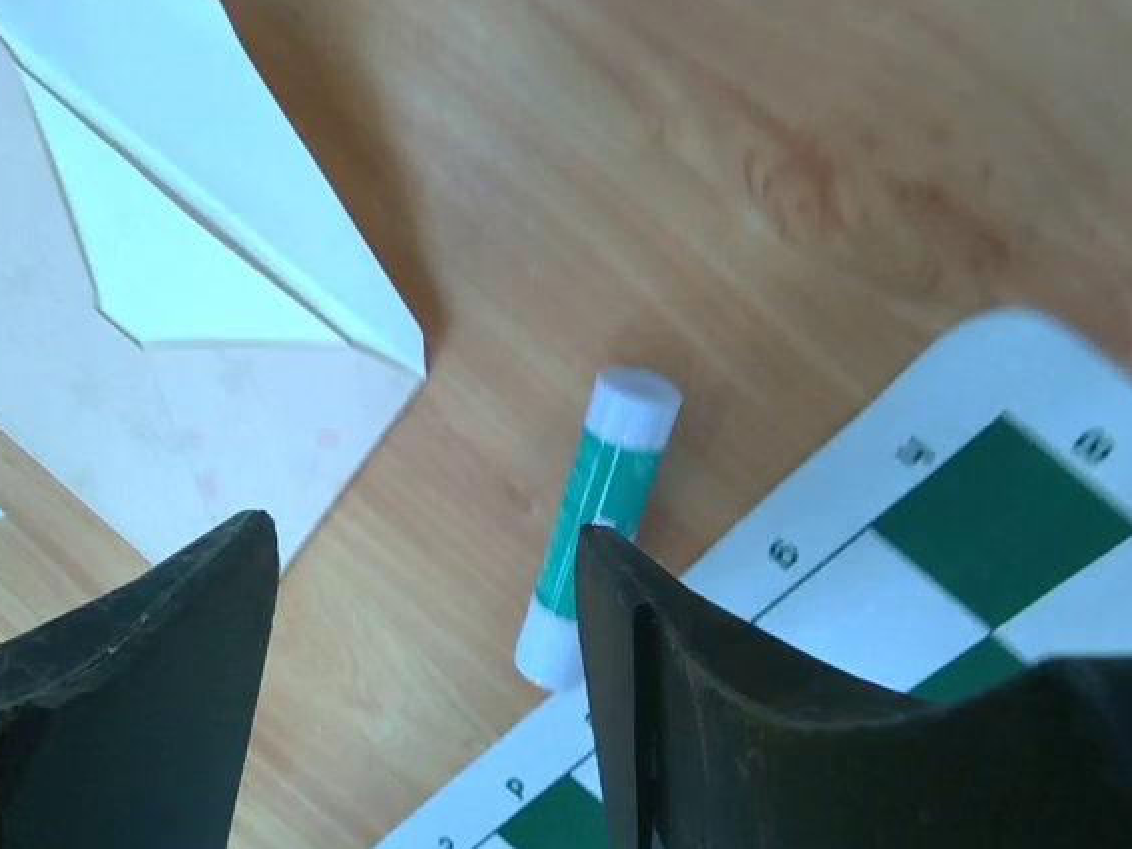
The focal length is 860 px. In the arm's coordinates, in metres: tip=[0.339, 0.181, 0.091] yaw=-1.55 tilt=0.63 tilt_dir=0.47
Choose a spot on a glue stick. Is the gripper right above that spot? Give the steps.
Glue stick: pixel (636, 397)
Where the gripper would land: (522, 416)
Gap right in the image ~ 0.029 m
Gap up in the image ~ 0.012 m
Image right, in the arm's axes = (cos(yaw), sin(yaw)) = (cos(-1.55), sin(-1.55)) = (0.021, -1.000)
Image up, in the arm's axes = (-sin(yaw), cos(yaw)) = (1.000, 0.021)
Move = gap right * image right + gap up * image up = 0.029 * (0.021, -1.000) + 0.012 * (1.000, 0.021) = (0.013, -0.029) m
New position = tip + move = (0.339, 0.181) + (0.013, -0.029) = (0.352, 0.152) m
Distance to move = sqrt(0.013**2 + (-0.029)**2) = 0.032 m
Lined up (within 0.02 m)? 0.032 >= 0.02, so no
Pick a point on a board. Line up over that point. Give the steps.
Board: pixel (1019, 525)
Where the gripper would land: (522, 416)
Gap right in the image ~ 0.112 m
Gap up in the image ~ -0.013 m
Image right, in the arm's axes = (cos(yaw), sin(yaw)) = (cos(-1.55), sin(-1.55)) = (0.021, -1.000)
Image up, in the arm's axes = (-sin(yaw), cos(yaw)) = (1.000, 0.021)
Move = gap right * image right + gap up * image up = 0.112 * (0.021, -1.000) + (-0.013) * (1.000, 0.021) = (-0.011, -0.112) m
New position = tip + move = (0.339, 0.181) + (-0.011, -0.112) = (0.328, 0.069) m
Distance to move = sqrt((-0.011)**2 + (-0.112)**2) = 0.113 m
Lined up already (within 0.02 m)? 0.113 >= 0.02, so no
